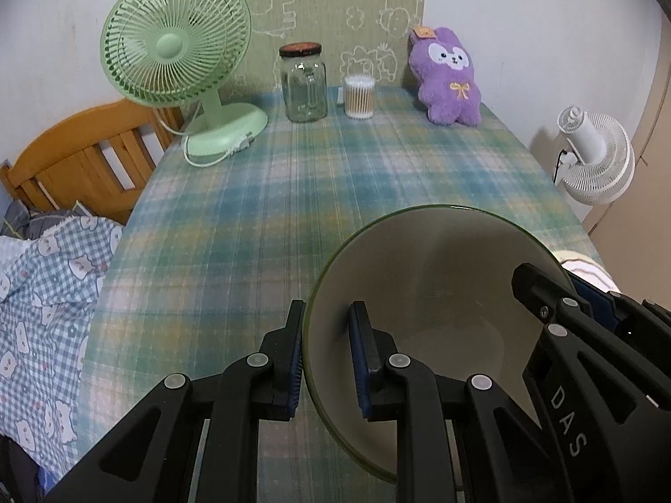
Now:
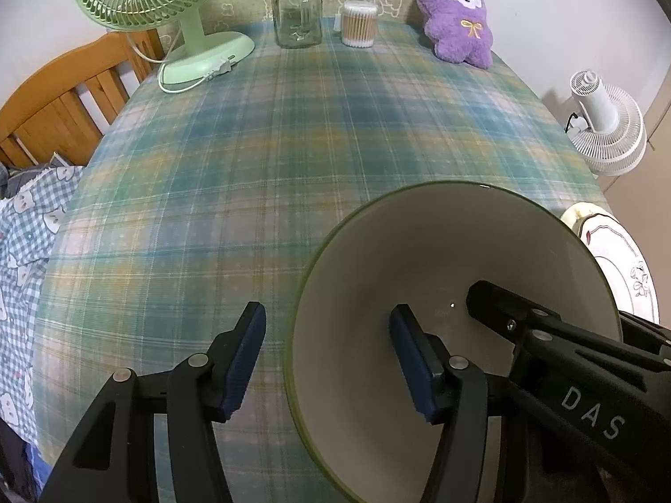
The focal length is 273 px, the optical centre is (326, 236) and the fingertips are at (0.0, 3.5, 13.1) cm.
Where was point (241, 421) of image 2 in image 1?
[276, 441]
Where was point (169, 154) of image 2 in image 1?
[203, 229]
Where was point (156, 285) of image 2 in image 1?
[204, 340]
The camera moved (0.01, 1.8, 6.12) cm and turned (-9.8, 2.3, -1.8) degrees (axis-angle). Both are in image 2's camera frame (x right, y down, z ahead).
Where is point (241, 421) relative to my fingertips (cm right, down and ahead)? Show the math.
Match in image 1: (276, 441)
Lens distortion: too large to triangulate
Estimated depth ≈ 13.4 cm
Right of the camera ≈ -5.3 cm
Down from the camera ≈ 11.4 cm
Offset = (right, down, depth) - fingertips = (-5.3, 11.4, 13.4) - (0.0, 3.5, 13.1) = (-5.3, 7.9, 0.3) cm
Would the fingertips close on that exact spot? no
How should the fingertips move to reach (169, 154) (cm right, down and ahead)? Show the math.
Match in image 1: (203, 229)
Lens distortion: too large to triangulate
Estimated depth ≈ 24.0 cm
Right of the camera ≈ -16.3 cm
Down from the camera ≈ -8.6 cm
Offset = (right, down, depth) - fingertips = (-16.3, -8.6, 24.0) - (0.0, 3.5, 13.1) = (-16.3, -12.1, 10.9) cm
Would the fingertips close on that exact spot? no
